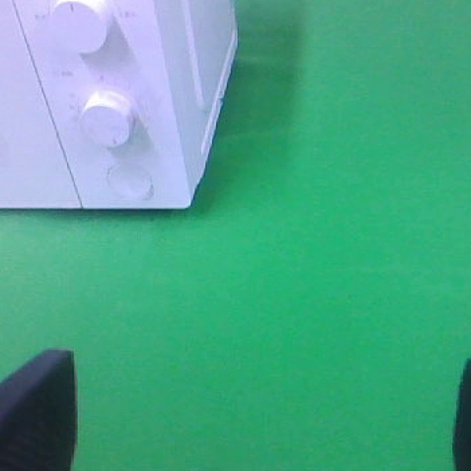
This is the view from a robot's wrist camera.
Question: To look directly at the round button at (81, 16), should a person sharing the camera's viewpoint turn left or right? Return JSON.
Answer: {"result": "left"}

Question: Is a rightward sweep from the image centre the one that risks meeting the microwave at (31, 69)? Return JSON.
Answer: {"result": "no"}

